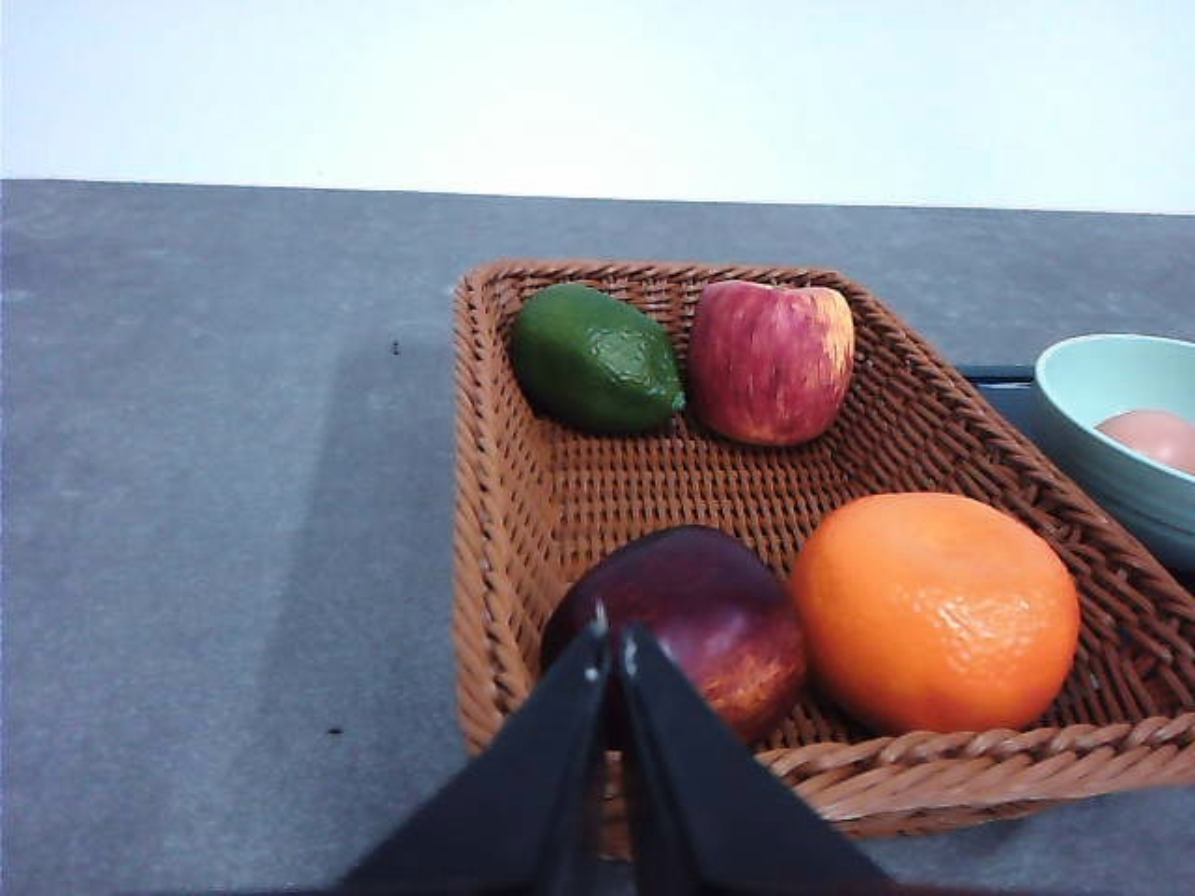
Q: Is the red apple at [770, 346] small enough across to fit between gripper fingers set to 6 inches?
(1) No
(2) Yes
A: (2)
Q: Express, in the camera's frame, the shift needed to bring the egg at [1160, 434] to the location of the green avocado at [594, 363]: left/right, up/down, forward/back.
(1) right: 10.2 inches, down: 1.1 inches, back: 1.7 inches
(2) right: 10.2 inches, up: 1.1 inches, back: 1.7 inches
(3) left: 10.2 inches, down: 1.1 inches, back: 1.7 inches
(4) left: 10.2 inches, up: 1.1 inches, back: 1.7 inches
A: (4)
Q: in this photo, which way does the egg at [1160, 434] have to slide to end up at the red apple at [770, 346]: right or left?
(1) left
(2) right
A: (1)
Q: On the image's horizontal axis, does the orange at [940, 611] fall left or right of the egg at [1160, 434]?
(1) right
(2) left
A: (2)
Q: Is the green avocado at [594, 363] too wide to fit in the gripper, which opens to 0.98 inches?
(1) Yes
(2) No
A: (1)
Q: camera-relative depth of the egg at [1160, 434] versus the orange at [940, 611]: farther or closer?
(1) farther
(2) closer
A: (1)
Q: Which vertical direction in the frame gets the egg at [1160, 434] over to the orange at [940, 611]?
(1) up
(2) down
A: (2)
